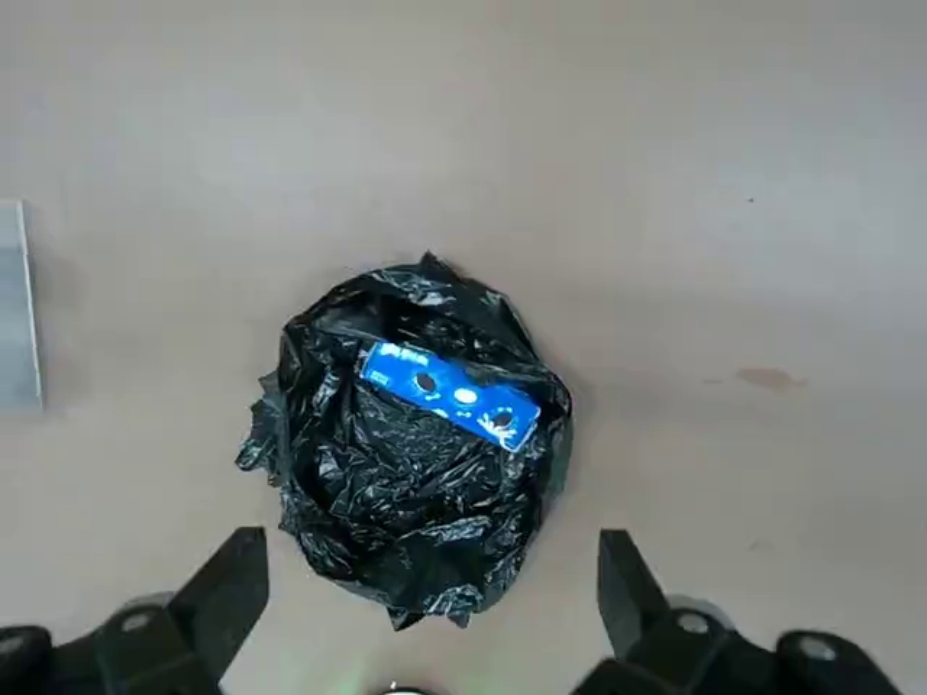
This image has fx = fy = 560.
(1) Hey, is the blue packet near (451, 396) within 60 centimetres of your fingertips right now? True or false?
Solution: true
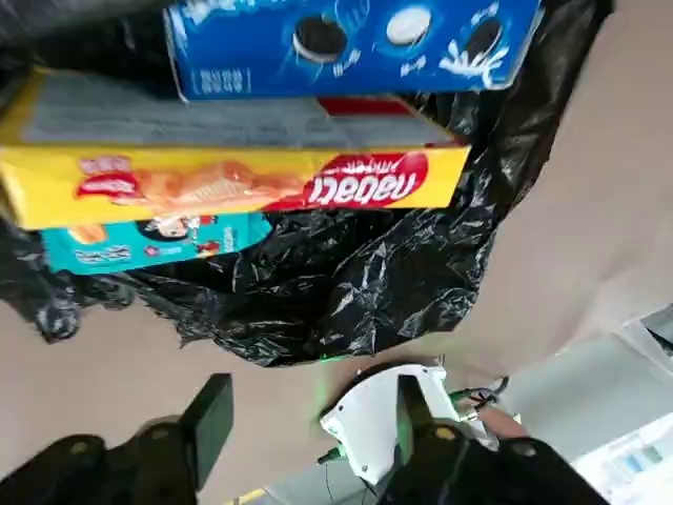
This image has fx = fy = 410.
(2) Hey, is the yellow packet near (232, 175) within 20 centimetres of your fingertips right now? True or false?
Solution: true
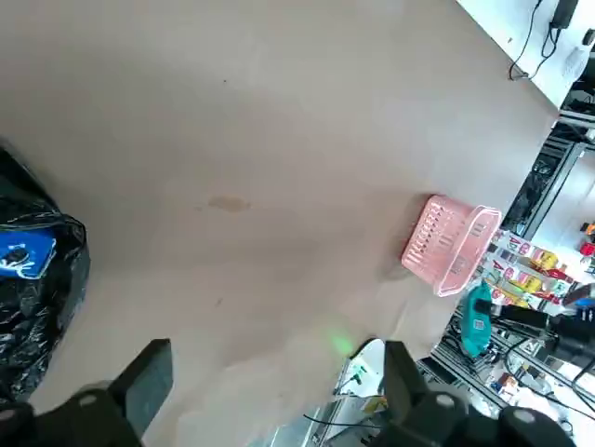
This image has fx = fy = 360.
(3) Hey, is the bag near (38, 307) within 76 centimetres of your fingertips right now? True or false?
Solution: true
